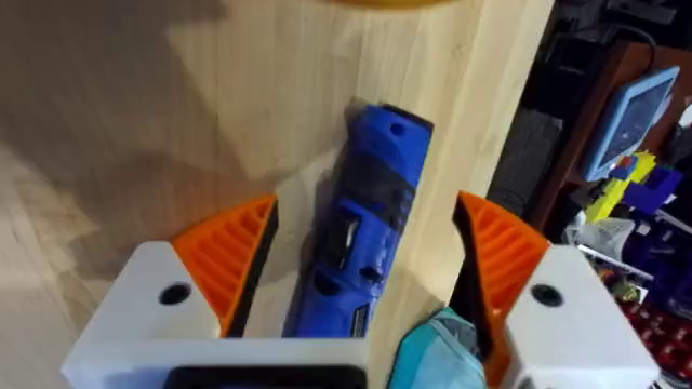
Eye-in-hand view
### How far back from the lens is the blue pen-shaped screwdriver at x=362, y=233, in centimetres? Leave out the unit.
20.6

### What depth does the camera see the point at x=57, y=352 at, in centimetres? Leave out the unit.
16.1

### Please tell me whether the point at x=54, y=54 or the point at x=229, y=172 is farther from the camera.
point at x=229, y=172

### How far is the point at x=370, y=41 from where the picture was taken, in centimetres? Leave out the unit.
18.9

